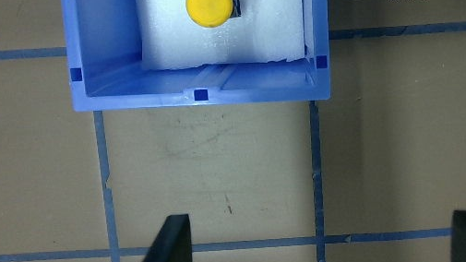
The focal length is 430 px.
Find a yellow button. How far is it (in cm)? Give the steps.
Location: (209, 0)
Opposite edges: (186, 4), (233, 4)
Apparent span = 233 - 186 = 47 px
Real span ≈ 3.8 cm
Depth = focal length * real span / apparent span = 430 * 3.8 / 47 = 34.8 cm
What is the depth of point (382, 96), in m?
0.47
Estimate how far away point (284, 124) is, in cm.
47.5
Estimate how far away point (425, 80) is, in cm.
47.1
